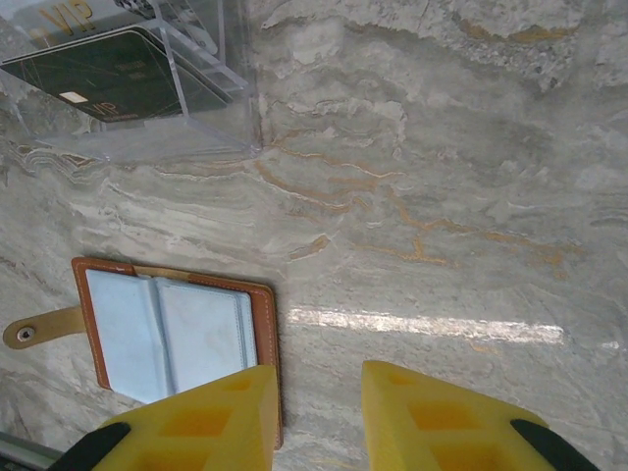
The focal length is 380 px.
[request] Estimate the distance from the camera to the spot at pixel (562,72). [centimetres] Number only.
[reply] 12.9
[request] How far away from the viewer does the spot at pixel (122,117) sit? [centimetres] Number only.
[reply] 19.8
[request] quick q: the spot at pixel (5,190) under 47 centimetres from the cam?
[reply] Yes
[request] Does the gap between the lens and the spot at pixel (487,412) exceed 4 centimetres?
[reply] Yes
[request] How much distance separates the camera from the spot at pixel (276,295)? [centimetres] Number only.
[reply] 20.6
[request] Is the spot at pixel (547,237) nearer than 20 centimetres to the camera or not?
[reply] Yes
